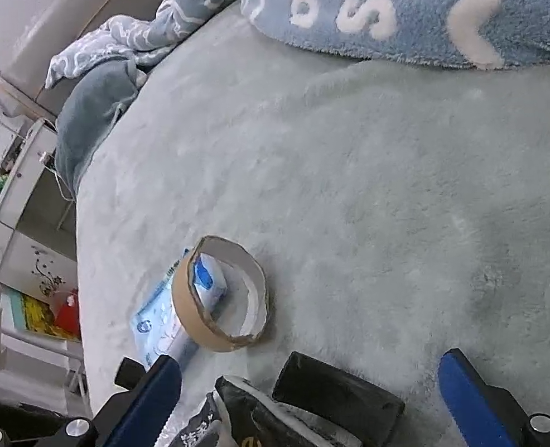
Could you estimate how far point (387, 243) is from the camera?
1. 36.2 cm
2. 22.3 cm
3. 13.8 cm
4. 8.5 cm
3
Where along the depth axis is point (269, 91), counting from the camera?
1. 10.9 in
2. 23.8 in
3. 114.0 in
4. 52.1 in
1
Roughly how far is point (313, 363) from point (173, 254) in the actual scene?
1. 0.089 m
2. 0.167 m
2
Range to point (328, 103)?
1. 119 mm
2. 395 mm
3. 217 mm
3
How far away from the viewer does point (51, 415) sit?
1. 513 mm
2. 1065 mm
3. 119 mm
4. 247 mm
1
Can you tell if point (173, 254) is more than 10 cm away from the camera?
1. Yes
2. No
1
